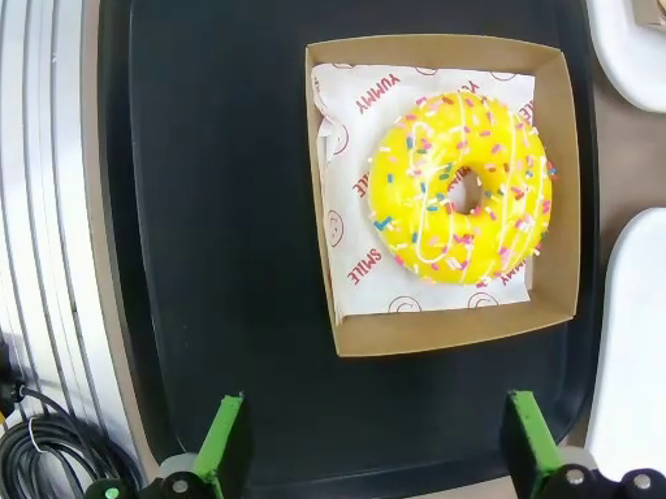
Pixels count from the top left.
The holder near x=554, y=186 appears at a camera distance of 23.0 centimeters.
Measured from the camera, the tray near x=204, y=198 is 23.3 centimeters away.
The range from the camera to the donut near x=462, y=189 is 22.6 centimeters.
